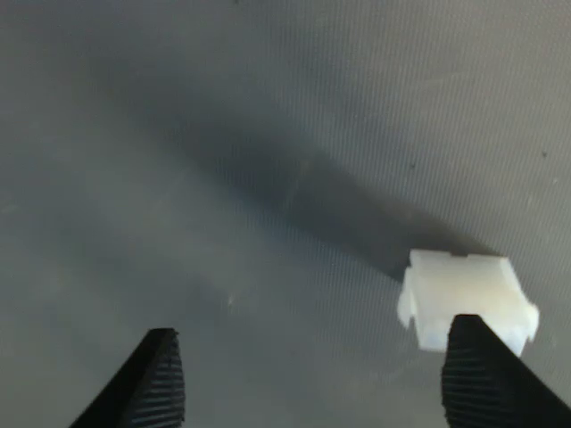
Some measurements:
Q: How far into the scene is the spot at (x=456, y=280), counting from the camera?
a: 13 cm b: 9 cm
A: a
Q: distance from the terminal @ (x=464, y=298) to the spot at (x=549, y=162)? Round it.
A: 4 cm
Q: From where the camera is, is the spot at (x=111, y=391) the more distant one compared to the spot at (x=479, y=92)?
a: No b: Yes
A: a
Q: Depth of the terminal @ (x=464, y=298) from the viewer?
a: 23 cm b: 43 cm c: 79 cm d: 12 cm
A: d
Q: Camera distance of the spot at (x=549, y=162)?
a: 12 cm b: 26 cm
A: a
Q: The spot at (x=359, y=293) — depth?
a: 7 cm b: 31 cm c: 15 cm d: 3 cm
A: c
